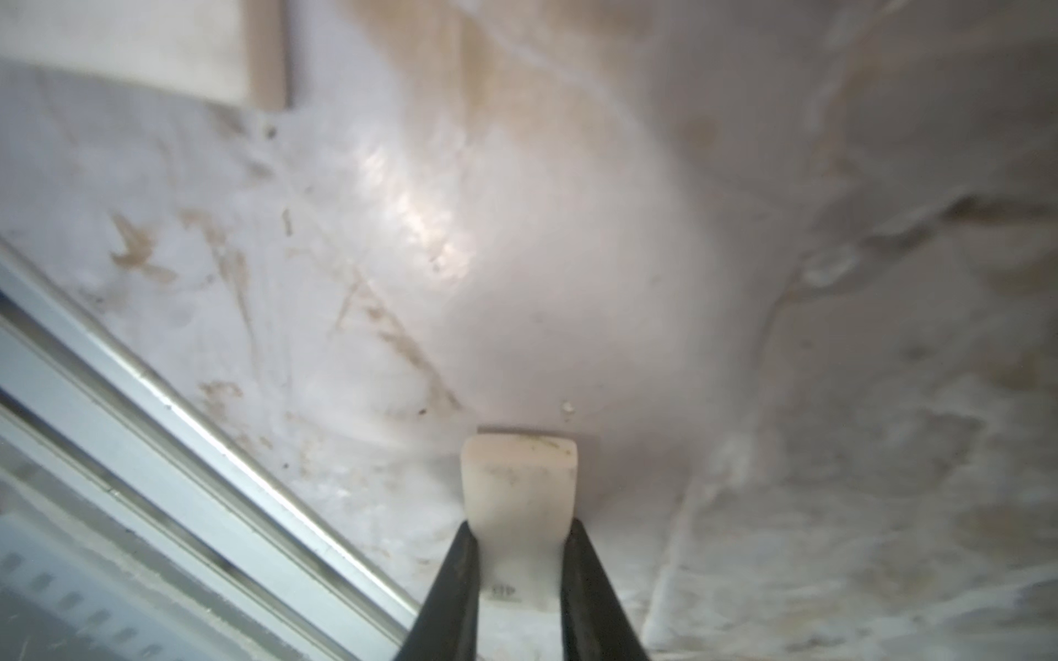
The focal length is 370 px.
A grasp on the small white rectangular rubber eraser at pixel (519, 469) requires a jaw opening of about 2.4 centimetres.
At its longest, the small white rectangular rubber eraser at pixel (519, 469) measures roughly 4.2 centimetres.
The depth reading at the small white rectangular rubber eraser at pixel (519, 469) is 8.1 centimetres.
